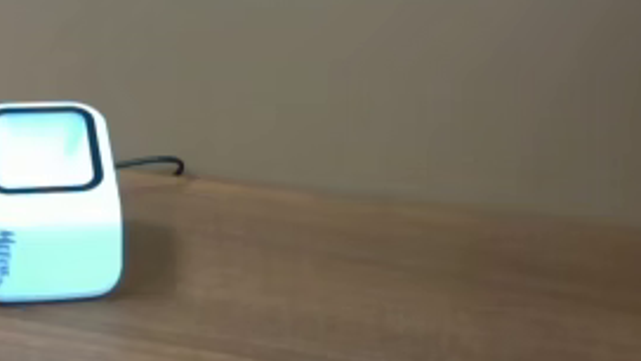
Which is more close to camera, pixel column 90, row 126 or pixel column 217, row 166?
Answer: Pixel column 90, row 126
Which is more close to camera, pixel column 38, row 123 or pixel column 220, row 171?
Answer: Pixel column 38, row 123
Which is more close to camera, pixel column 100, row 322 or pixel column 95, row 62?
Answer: Pixel column 100, row 322
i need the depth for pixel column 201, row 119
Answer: 24 inches
